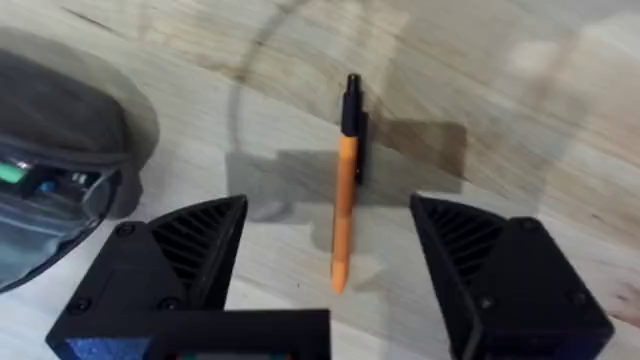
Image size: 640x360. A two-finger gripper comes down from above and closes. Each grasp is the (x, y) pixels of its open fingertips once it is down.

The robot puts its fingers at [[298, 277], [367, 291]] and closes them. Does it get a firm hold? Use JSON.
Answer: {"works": false, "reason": "off_balance"}

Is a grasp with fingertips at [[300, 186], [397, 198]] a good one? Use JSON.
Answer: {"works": true}

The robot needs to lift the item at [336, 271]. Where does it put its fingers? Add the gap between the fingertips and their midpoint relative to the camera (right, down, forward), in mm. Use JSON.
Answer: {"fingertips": [[318, 191], [378, 198]], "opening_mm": 37, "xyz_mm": [15, 12, 225]}

